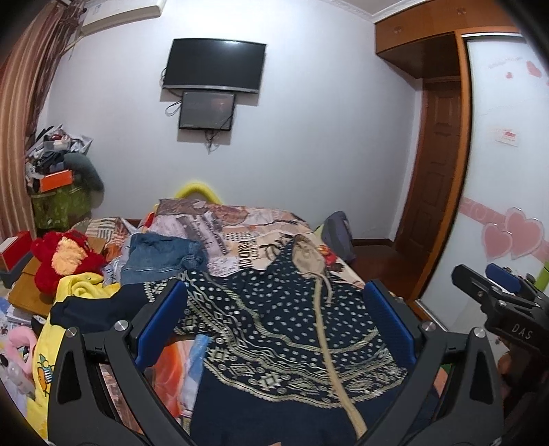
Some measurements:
Estimate the depth separation of the spot at pixel column 293, row 89 relative to the spot at pixel column 254, row 300. A rough figure will do. Use a full sentence. Subtracting the depth of the spot at pixel column 254, row 300 from that of the spot at pixel column 293, row 89 gives 1.0 metres.
Say which is more distant from the camera: the spot at pixel column 265, row 132 or the spot at pixel column 284, row 322. Use a full sentence. Checking the spot at pixel column 265, row 132 against the spot at pixel column 284, row 322, the farther from the camera turns out to be the spot at pixel column 265, row 132.
i need the depth for the spot at pixel column 143, row 134
A rough figure will do. Use a full sentence. The spot at pixel column 143, row 134 sits 1.3 metres from the camera.
I want to know how far the spot at pixel column 322, row 96 is from the spot at pixel column 191, row 149. A rough figure will do. Use a full sentence. The direct distance between the spot at pixel column 322, row 96 and the spot at pixel column 191, row 149 works out to 1.1 metres.
